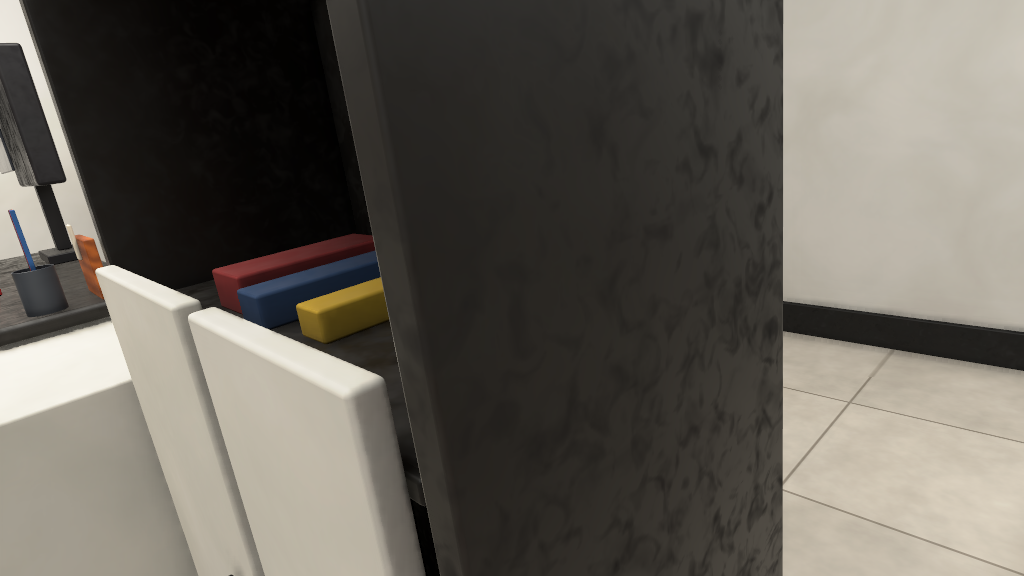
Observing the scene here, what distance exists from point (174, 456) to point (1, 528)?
11.44 inches

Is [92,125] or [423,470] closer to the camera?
[423,470]

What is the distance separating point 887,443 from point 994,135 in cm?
103.3

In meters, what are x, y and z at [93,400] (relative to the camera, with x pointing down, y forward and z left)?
(0.162, 0.847, 0.602)

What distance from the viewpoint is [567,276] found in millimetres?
341

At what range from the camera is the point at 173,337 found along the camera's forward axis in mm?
543

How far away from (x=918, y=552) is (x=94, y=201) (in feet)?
5.514

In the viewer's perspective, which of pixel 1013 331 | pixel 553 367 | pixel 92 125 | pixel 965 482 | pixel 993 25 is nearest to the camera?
pixel 553 367

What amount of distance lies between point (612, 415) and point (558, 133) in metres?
0.186

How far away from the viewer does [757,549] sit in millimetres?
596

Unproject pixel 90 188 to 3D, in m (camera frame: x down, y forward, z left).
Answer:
(-0.134, 0.791, 0.566)

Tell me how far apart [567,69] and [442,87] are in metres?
0.088

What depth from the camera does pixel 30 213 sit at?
2.360 meters

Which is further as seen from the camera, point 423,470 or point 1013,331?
point 1013,331

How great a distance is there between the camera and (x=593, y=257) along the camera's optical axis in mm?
356

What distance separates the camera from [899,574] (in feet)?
4.053

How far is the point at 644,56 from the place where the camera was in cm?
36.8

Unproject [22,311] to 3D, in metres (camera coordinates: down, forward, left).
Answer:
(0.049, 1.236, 1.027)

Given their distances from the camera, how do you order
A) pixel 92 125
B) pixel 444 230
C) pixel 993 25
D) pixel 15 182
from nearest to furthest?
pixel 444 230, pixel 92 125, pixel 993 25, pixel 15 182

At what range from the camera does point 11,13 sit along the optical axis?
2252 mm

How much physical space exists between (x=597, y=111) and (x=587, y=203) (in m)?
0.053

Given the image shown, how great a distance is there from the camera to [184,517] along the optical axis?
32.73 inches
